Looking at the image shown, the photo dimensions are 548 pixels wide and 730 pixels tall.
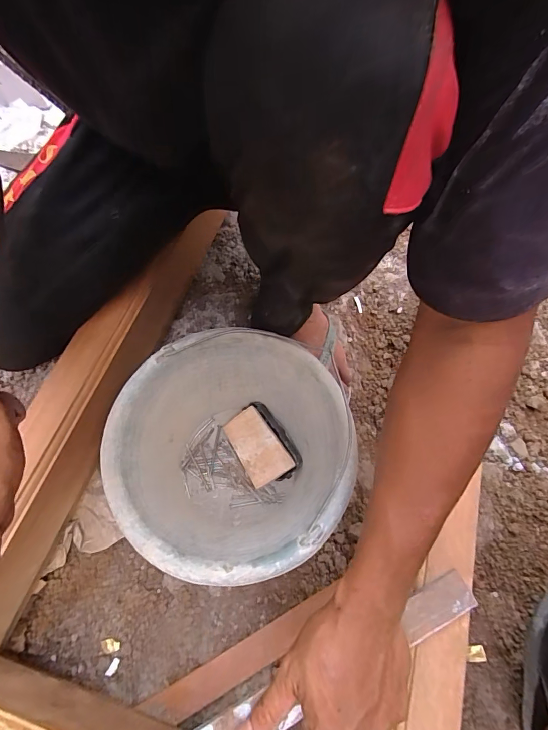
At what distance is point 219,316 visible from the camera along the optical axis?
641 mm

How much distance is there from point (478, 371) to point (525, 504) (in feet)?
1.247

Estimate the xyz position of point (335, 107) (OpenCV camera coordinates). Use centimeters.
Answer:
(2.4, -10.2, 15.1)

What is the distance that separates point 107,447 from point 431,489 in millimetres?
303

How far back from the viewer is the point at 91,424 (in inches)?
18.62

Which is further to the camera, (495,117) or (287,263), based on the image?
(287,263)

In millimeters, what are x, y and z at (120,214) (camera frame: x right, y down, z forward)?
(-161, -158, 401)

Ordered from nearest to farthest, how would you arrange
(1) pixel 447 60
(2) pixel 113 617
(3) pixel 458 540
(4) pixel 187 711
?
(1) pixel 447 60 < (3) pixel 458 540 < (4) pixel 187 711 < (2) pixel 113 617

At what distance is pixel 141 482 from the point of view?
40.9 centimetres

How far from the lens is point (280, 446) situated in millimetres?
511

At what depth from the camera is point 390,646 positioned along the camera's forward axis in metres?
0.308

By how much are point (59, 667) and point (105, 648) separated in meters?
0.057

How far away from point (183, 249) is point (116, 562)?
0.500m

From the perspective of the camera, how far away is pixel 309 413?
479mm

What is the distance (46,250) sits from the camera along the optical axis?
0.392 m

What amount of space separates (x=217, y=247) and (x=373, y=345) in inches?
13.29

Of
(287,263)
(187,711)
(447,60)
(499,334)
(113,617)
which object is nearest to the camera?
(447,60)

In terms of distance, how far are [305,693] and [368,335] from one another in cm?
47.9

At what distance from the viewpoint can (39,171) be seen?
412 millimetres

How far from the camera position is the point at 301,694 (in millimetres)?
297

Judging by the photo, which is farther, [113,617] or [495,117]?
[113,617]

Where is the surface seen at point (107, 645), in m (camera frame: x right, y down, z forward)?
(-0.201, 0.339, 0.461)

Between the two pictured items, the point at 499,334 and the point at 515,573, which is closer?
the point at 499,334
